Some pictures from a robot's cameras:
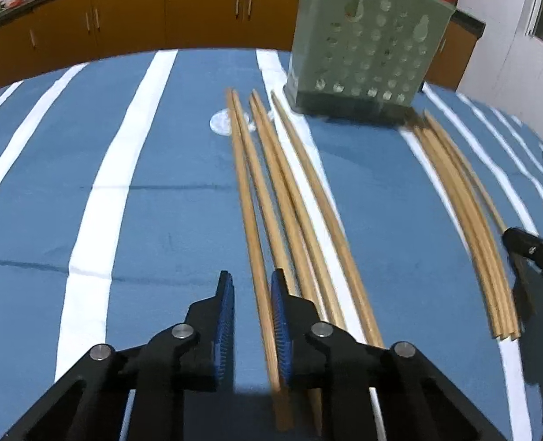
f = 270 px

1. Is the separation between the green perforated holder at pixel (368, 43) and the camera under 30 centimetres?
yes
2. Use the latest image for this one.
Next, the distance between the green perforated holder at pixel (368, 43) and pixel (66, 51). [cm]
156.3 centimetres
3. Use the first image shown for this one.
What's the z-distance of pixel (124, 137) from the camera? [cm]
18.5 centimetres
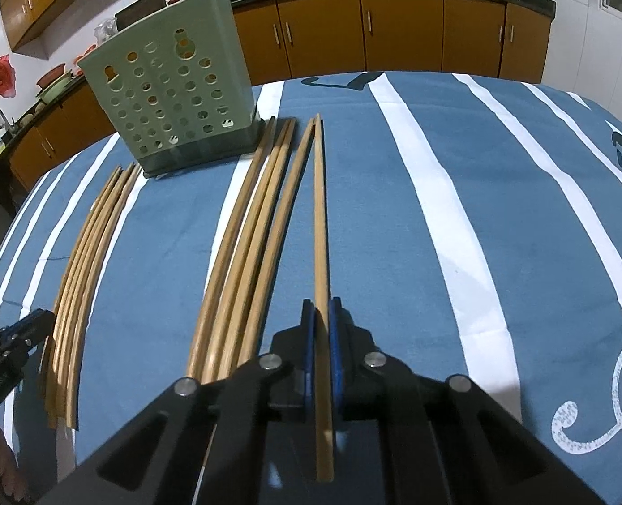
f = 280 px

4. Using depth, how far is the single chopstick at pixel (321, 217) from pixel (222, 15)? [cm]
16.3 centimetres
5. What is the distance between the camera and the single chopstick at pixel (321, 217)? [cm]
16.6 centimetres
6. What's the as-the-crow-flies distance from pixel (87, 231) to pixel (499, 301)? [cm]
33.2 centimetres
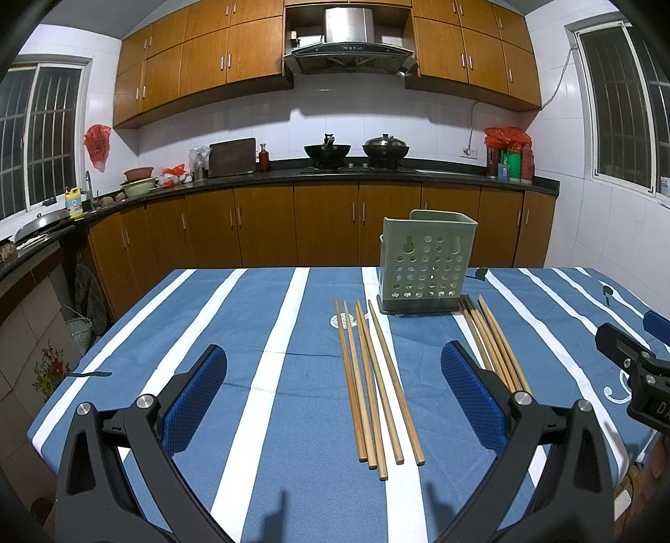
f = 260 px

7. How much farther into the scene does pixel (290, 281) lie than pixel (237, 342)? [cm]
15.4 centimetres
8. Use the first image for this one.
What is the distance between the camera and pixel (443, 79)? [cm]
140.3 centimetres
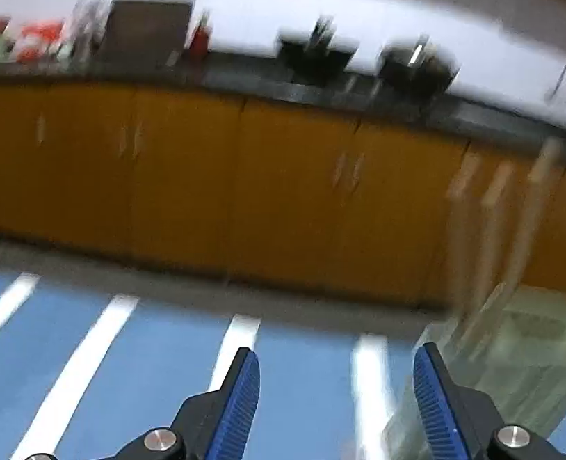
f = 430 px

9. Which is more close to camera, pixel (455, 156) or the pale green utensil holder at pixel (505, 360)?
the pale green utensil holder at pixel (505, 360)
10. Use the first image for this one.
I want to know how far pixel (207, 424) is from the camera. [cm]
9.0 centimetres
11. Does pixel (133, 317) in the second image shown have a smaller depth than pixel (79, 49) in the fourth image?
yes
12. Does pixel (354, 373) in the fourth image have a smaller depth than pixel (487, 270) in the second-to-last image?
yes
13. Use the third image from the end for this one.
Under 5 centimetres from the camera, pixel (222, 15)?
no
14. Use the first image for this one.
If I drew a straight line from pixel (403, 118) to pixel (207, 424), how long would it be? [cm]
30.4 centimetres
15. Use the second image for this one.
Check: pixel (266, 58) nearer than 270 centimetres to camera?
yes
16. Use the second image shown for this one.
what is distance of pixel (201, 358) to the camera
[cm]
12.7 centimetres
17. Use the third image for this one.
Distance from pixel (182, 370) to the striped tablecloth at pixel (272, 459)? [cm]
16.5 centimetres
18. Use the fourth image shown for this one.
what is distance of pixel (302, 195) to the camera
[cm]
145.6 centimetres
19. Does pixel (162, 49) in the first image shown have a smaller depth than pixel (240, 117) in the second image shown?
no
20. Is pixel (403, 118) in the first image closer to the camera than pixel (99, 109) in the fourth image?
yes
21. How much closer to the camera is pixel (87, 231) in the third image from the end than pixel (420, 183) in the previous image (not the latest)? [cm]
121.5 centimetres
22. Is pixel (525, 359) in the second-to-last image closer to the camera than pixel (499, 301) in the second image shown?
no
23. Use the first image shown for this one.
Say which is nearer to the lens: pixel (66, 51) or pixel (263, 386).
pixel (263, 386)
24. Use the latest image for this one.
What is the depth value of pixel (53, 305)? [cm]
41.3 centimetres
